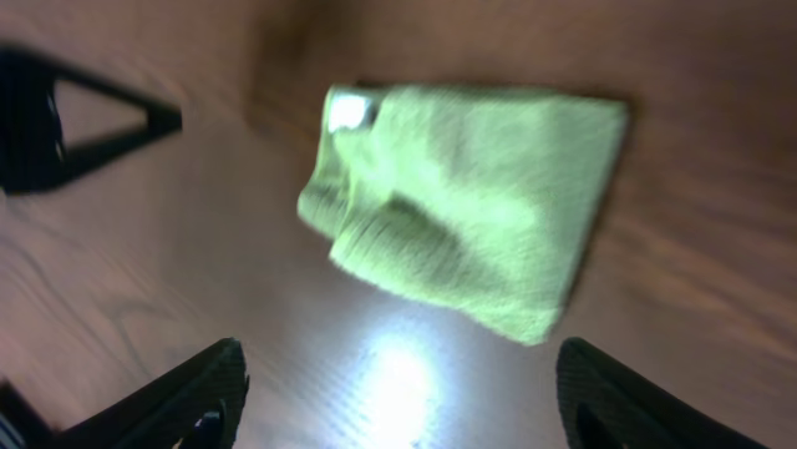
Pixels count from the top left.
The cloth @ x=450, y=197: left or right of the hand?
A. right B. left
A
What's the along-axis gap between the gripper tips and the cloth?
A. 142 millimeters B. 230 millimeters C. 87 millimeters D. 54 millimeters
A
